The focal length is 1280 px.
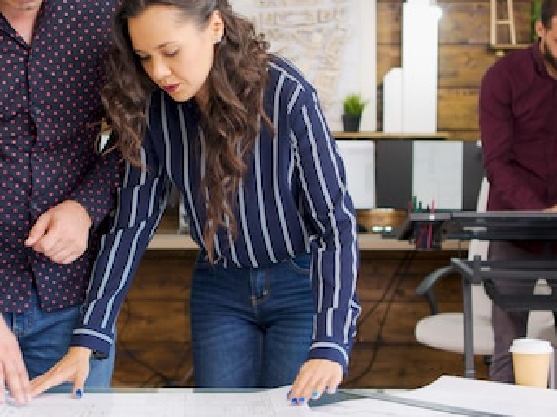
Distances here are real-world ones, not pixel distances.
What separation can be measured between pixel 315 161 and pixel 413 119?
3.67 meters

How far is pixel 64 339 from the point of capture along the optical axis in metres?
2.12

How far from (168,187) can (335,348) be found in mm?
450

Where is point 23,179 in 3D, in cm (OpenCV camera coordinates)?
(-41, -5, 206)

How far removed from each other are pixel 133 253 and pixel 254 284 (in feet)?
0.80

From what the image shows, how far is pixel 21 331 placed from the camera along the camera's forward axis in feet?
6.85

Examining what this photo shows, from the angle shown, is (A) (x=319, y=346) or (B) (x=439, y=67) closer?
(A) (x=319, y=346)

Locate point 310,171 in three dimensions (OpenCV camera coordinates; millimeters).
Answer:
(51, -59, 2044)

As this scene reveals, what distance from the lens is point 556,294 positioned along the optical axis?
3.56m

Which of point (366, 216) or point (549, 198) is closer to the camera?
point (549, 198)

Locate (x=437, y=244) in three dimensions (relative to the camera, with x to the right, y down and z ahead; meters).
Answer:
(0.45, 0.10, 3.70)

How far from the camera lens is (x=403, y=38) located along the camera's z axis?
5642 mm

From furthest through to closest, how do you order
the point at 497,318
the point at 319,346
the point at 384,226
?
1. the point at 384,226
2. the point at 497,318
3. the point at 319,346

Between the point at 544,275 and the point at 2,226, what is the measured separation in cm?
178

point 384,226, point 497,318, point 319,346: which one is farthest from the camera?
point 384,226

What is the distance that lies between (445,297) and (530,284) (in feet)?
5.65

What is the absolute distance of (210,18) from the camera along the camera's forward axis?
2.02 m

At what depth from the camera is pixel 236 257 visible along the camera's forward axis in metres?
2.21

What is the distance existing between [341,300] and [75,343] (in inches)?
16.7

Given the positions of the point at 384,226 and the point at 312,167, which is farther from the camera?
the point at 384,226

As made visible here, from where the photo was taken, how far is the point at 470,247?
15.6ft

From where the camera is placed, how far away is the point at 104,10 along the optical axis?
2.10 m

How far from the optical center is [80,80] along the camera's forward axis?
2.08m
